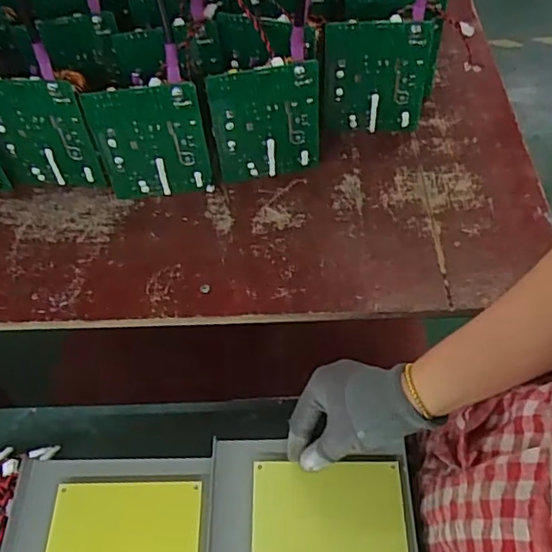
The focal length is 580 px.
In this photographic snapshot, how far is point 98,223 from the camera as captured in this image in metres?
0.679

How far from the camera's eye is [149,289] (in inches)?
24.81

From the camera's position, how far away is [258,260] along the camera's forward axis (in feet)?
2.120

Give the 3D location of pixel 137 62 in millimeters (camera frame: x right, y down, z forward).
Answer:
(-158, -243, 657)

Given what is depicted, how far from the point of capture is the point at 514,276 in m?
0.624

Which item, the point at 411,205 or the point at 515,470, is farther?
the point at 411,205

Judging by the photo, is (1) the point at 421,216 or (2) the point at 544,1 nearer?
(1) the point at 421,216

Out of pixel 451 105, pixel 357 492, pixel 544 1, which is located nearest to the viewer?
pixel 357 492

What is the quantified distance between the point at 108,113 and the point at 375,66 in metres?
0.311

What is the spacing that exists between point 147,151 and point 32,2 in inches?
9.66

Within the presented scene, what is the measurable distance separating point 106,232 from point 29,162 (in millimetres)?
128

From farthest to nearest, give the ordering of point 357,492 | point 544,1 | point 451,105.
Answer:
point 544,1
point 451,105
point 357,492

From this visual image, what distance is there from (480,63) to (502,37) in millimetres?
1534

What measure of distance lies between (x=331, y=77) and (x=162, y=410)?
43.4cm

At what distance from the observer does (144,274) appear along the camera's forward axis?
64.2 centimetres

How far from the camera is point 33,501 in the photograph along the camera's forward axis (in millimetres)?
504

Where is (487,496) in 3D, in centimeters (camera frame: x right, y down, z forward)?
(13.4, 13.9, 36.4)

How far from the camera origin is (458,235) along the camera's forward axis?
659 millimetres

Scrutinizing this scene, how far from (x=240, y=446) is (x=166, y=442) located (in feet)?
0.409

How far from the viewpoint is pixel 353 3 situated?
0.685 metres

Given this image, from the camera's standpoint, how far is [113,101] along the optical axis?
0.590 metres

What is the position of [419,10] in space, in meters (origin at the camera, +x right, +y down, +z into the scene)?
(0.156, -0.289, 0.631)

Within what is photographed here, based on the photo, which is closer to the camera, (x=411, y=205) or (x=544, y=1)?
(x=411, y=205)
